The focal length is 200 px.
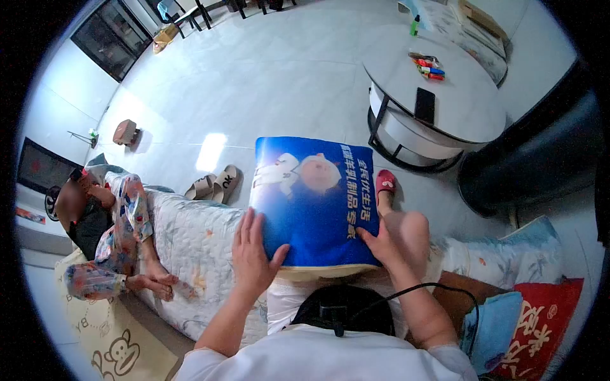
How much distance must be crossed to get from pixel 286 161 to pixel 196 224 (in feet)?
1.352

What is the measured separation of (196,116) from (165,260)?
1.020 metres

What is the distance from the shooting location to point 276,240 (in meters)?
0.343

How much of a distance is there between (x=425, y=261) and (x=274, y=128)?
99.9cm

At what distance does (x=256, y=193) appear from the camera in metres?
0.396

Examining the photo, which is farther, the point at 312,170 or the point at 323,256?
the point at 312,170

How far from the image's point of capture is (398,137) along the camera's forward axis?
2.554ft

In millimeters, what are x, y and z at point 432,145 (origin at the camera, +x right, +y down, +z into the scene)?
(521, -227, 723)

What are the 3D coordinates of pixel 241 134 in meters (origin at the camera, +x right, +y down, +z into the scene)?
(-0.431, -0.373, 1.053)

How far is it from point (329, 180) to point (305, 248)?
152 millimetres

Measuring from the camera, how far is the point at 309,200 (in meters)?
0.380

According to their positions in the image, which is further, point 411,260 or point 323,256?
point 411,260

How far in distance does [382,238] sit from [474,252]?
1.319 feet

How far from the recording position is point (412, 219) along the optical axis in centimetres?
46.4

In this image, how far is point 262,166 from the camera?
1.407 ft

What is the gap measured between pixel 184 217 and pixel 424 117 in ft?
2.987

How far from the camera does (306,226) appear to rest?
0.360m

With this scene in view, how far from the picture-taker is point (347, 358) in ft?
0.598

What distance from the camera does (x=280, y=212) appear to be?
0.362 meters

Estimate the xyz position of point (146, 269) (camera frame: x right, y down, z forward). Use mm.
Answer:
(-687, 296, 535)
